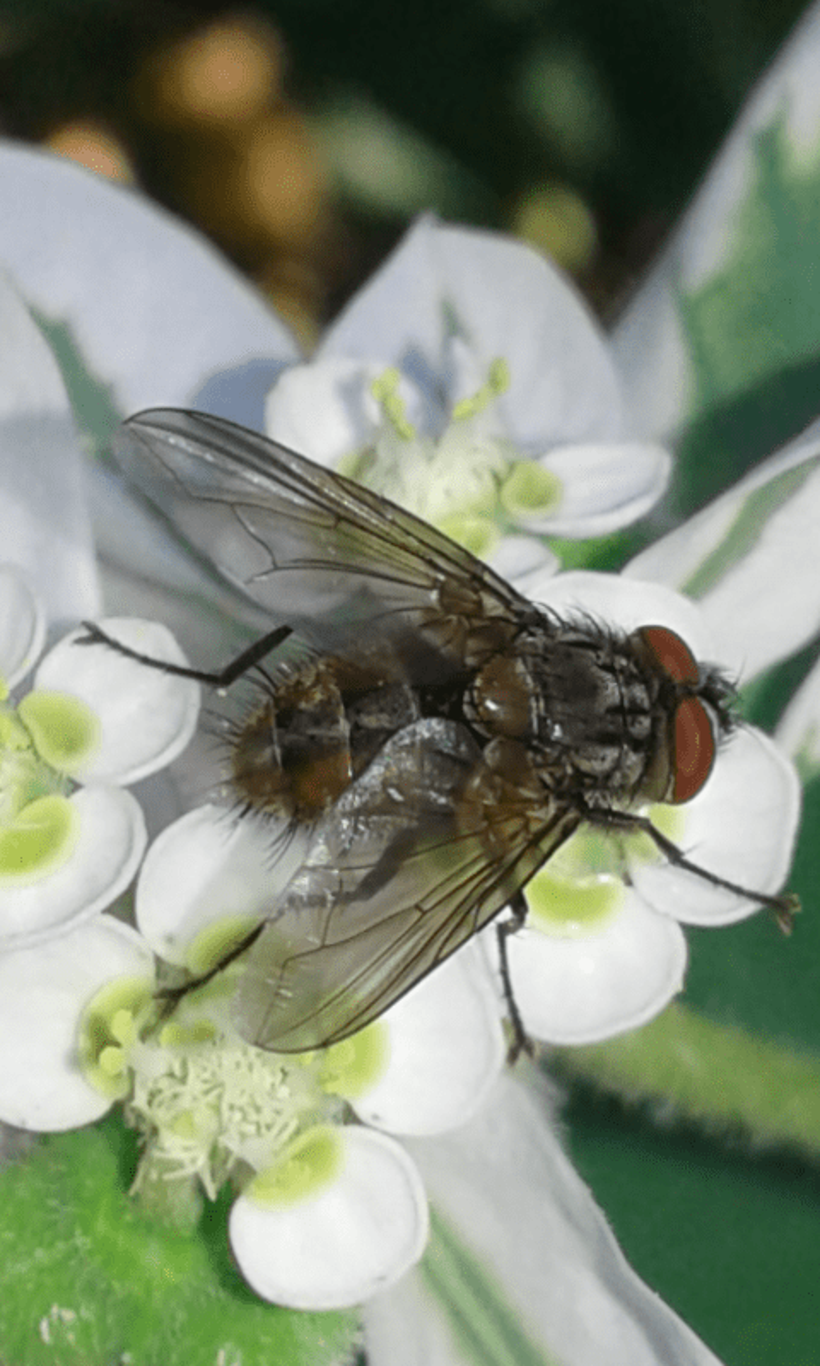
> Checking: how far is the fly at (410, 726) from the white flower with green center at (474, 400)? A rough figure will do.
10 mm
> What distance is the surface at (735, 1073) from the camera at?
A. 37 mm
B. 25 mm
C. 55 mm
C.
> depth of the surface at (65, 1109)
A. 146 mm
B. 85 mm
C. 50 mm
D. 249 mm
C.
